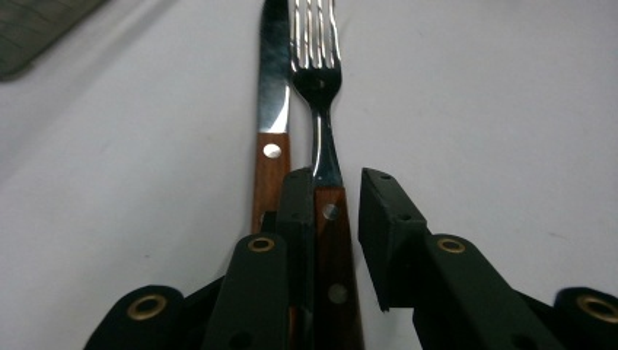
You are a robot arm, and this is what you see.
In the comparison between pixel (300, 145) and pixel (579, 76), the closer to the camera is pixel (300, 145).
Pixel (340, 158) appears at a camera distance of 131 mm.
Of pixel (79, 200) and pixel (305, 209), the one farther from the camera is pixel (79, 200).
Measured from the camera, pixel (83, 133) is 131 mm away.
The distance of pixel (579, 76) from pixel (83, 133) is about 233 mm.
